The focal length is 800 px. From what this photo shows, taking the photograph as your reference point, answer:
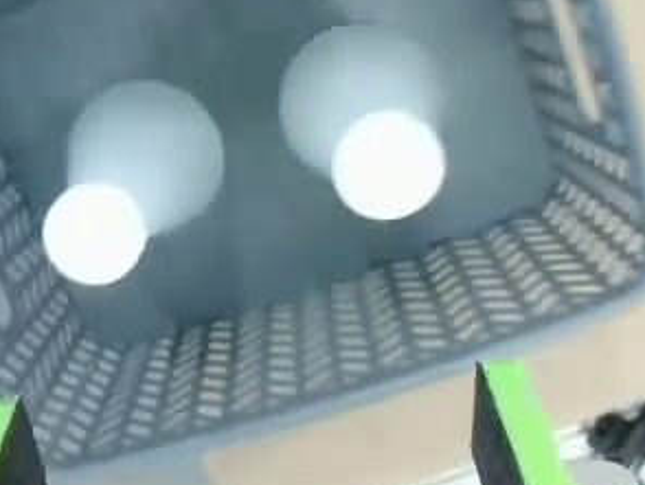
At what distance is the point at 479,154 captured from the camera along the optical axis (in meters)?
0.428

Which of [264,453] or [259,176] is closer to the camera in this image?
[259,176]

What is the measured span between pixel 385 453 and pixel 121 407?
18.8 centimetres

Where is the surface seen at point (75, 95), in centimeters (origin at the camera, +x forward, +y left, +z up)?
(40.9, 13.2, 7.9)

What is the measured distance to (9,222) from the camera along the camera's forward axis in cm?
39.4

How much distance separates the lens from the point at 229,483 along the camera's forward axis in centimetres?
50.1

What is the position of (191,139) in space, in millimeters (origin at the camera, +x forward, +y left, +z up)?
(380, 63, 50)

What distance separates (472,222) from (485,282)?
2.50 inches

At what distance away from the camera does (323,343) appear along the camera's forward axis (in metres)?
0.381

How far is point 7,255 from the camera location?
385 millimetres

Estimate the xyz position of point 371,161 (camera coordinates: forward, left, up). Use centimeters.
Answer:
(28.5, -1.8, 2.9)

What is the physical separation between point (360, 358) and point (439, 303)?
50 millimetres

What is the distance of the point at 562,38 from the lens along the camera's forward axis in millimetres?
345

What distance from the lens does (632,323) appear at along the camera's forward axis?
1.557 feet

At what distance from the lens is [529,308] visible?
346 millimetres

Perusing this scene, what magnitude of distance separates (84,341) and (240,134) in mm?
148

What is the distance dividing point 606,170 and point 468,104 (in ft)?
0.317

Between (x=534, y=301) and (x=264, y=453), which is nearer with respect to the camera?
(x=534, y=301)

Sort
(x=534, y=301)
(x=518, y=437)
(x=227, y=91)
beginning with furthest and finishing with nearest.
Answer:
(x=227, y=91) > (x=534, y=301) > (x=518, y=437)

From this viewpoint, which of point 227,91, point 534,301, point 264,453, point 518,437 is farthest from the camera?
point 264,453

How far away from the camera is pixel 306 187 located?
1.408 feet

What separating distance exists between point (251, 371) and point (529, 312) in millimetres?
132
